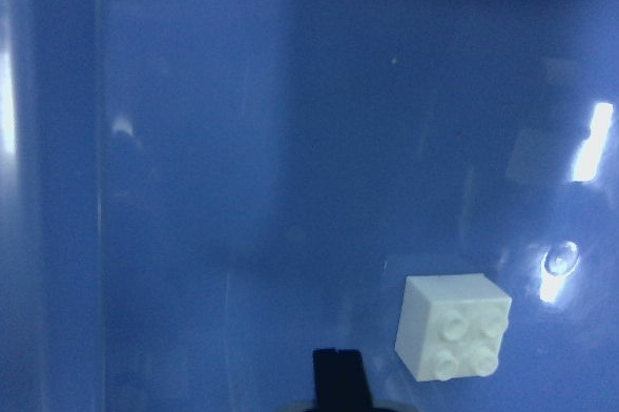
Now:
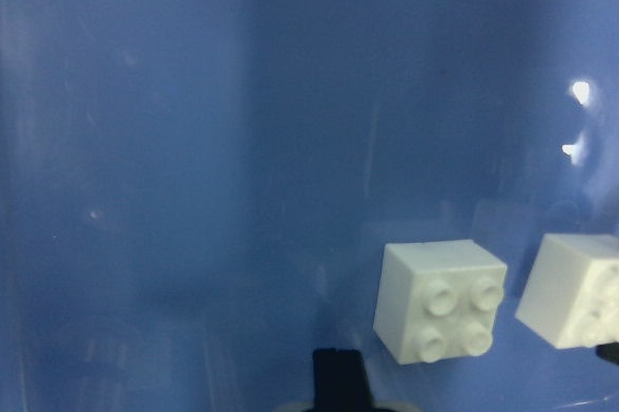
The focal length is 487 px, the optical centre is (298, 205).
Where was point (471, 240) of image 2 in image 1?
[482, 274]
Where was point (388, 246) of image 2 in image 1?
[409, 278]
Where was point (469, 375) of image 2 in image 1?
[480, 394]
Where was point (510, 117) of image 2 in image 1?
[517, 170]
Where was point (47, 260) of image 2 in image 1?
[128, 283]
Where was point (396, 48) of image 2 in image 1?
[419, 114]
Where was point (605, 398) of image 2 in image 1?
out of view
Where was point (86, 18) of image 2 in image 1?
[172, 94]
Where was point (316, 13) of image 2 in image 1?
[354, 87]
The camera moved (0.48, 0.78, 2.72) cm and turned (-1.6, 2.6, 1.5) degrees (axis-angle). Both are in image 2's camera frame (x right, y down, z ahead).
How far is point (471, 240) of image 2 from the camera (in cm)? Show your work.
In image 1: (482, 274)
Lens distortion: small
Corrected for the turn = (482, 274) rotated by (1.6, -2.6, -1.5) degrees = (458, 255)
Disparity in y = 255 - 240 = 15 px
Pixels from centre = 255 - 205 = 50 px
Depth = (focal length × move down - pixels from centre × move ahead) / disparity = (487 × 0.78 - 50 × 2.72) / 15 = (379.86 - 136) / 15 = 243.86 / 15 = 16.3 cm
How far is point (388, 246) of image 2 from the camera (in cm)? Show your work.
In image 1: (409, 278)
Lens distortion: small
Corrected for the turn = (409, 278) rotated by (1.6, -2.6, -1.5) degrees = (387, 261)
Disparity in y = 261 - 246 = 15 px
Pixels from centre = 261 - 205 = 56 px
Depth = (focal length × move down - pixels from centre × move ahead) / disparity = (487 × 0.78 - 56 × 2.72) / 15 = (379.86 - 152.32) / 15 = 227.54 / 15 = 15.2 cm
